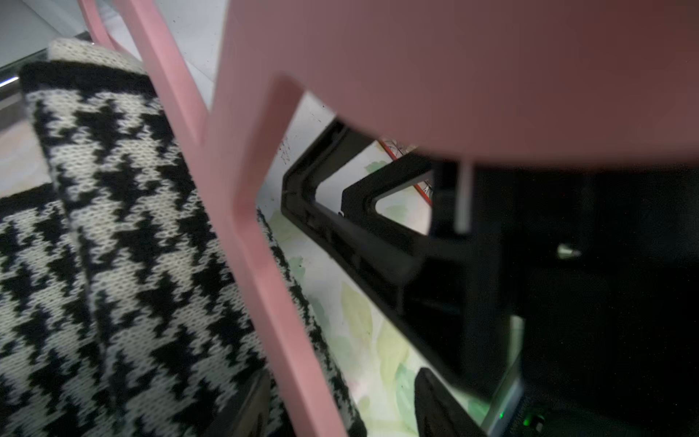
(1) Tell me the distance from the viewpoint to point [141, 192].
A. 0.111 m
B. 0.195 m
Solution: A
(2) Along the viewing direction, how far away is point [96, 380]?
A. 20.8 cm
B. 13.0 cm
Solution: B
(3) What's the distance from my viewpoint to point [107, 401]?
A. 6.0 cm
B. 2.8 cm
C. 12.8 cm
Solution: C
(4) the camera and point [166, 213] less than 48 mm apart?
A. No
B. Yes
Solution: A
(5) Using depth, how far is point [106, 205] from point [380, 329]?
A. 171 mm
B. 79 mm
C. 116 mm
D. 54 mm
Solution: A
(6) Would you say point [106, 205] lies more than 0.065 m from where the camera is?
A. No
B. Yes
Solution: B
